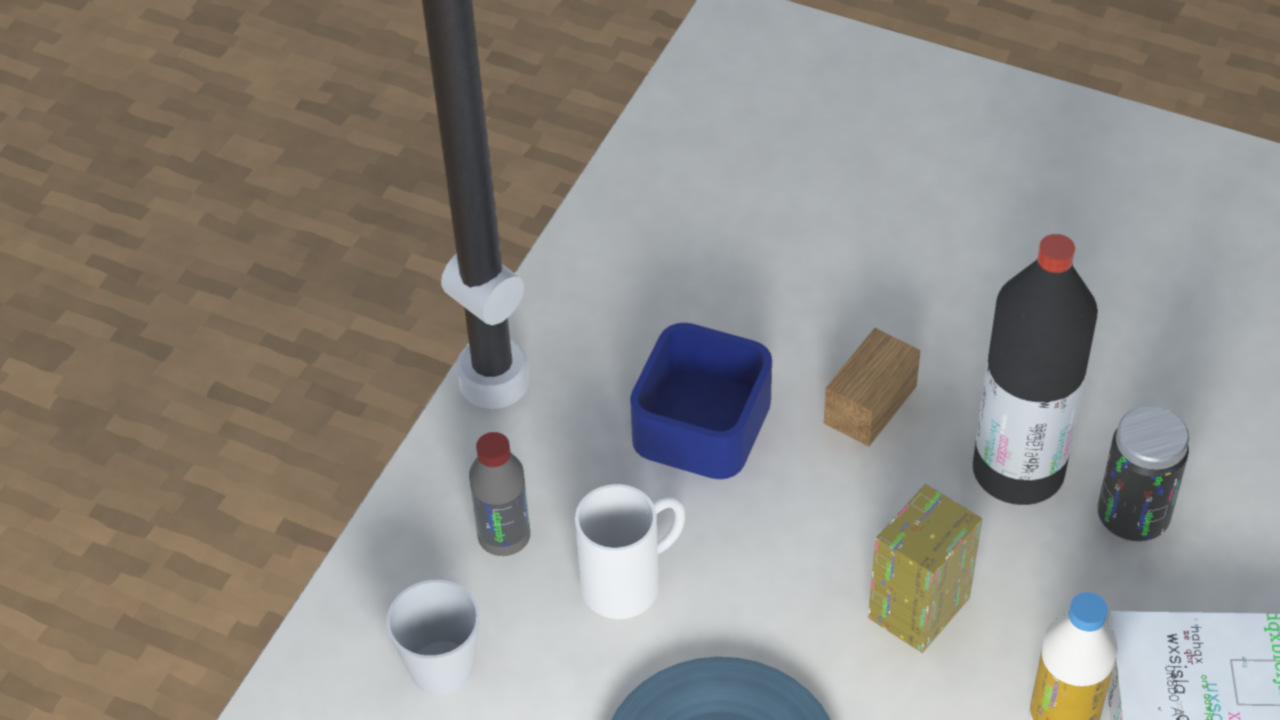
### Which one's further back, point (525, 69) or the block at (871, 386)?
Point (525, 69)

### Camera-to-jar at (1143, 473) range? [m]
2.00 m

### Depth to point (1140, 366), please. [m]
2.21 m

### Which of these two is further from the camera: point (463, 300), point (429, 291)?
Point (429, 291)

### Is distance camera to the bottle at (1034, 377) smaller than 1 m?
No

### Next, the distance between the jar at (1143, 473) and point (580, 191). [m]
0.70 m

